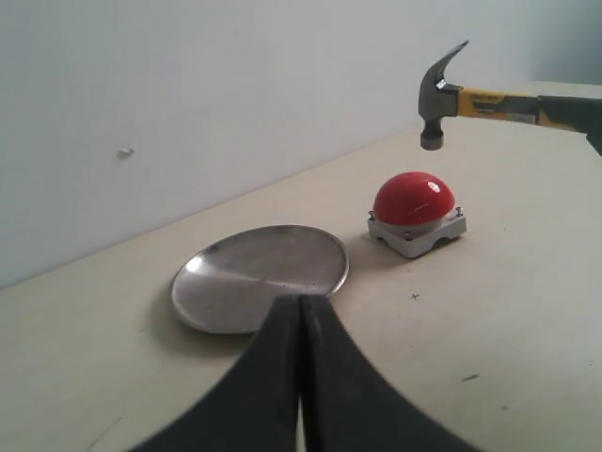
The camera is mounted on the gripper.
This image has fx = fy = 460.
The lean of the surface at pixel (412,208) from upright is 35°.
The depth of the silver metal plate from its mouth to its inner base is 1 cm.
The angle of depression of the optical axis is 27°.
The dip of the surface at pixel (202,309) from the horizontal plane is 9°.
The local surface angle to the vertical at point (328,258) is 78°.
